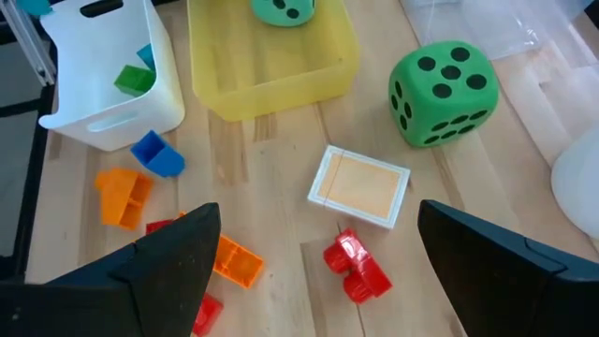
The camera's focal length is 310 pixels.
### Which way should the gripper move sideways to back away from the red block at 367,282, left or right, from the camera's view?
Left

### If you removed whichever of the orange block at 124,185 or the red block at 367,282 is further right in the image, which would remain?
The orange block

### If the gripper shifted slightly right, as seen from its camera, would its distance to the green die at 444,87 become smaller or larger?
Smaller

### Reading the photo right to left like a line of Arabic text, do you come to the orange block at 124,185 after or before the photo's centre?
After

### Would cropping away the right half of the photo leave the green die at 444,87 in it?
No

